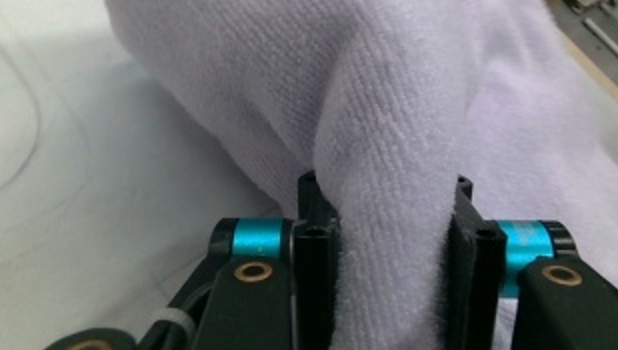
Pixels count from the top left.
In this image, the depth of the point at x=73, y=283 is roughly 90 mm.
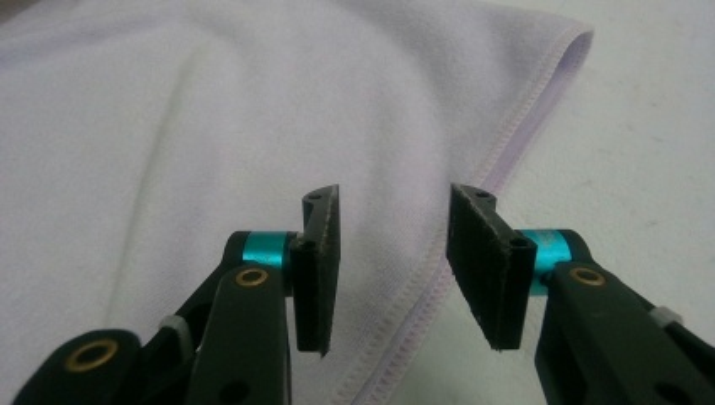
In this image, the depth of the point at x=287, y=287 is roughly 76 mm.
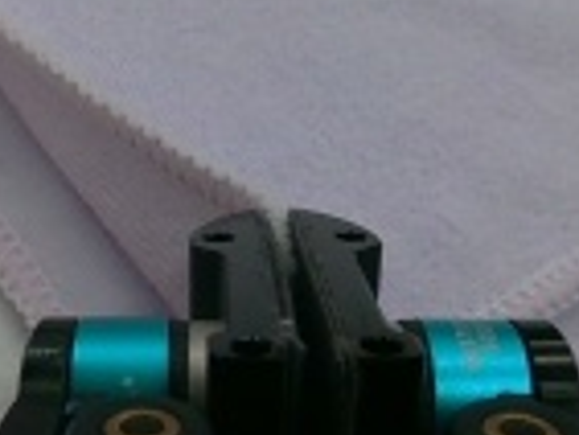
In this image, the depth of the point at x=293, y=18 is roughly 165 mm.
